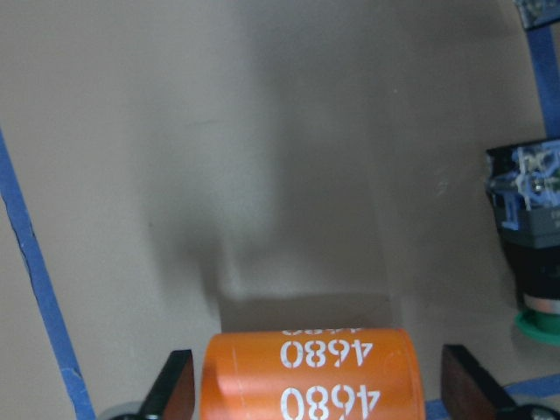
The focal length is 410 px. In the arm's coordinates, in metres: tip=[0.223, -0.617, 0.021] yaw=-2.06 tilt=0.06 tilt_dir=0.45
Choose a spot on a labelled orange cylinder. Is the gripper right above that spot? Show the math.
Labelled orange cylinder: pixel (356, 374)
Going straight down, the gripper lands at: (313, 357)
Offset right in the picture ≈ 0.015 m
Offset up in the picture ≈ 0.000 m
Picture right, in the arm's axes = (cos(yaw), sin(yaw)) = (cos(-2.06), sin(-2.06)) = (-0.470, -0.883)
Picture up, in the arm's axes = (-sin(yaw), cos(yaw)) = (0.883, -0.470)
Move = offset right × picture right + offset up × picture up = 0.015 × (-0.470, -0.883) + 0.000 × (0.883, -0.470) = (-0.007, -0.013) m
Target = tip + move = (0.223, -0.617) + (-0.007, -0.013) = (0.216, -0.630) m
Distance to move = √((-0.007)² + (-0.013)²) = 0.015 m
Lined up (within 0.02 m)? 0.015 < 0.02, so yes
